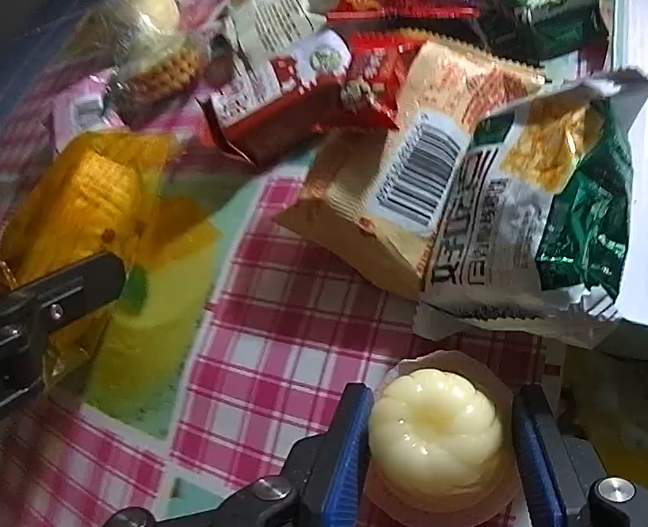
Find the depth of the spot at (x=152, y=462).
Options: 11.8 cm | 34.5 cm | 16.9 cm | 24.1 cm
16.9 cm

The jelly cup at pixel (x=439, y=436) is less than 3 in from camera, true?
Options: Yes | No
No

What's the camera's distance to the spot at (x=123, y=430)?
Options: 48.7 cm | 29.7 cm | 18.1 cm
18.1 cm

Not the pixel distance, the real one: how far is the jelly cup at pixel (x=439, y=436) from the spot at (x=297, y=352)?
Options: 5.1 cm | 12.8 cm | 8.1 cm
8.1 cm

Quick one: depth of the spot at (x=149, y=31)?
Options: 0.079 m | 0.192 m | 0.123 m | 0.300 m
0.300 m

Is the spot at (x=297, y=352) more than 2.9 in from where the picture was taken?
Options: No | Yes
Yes

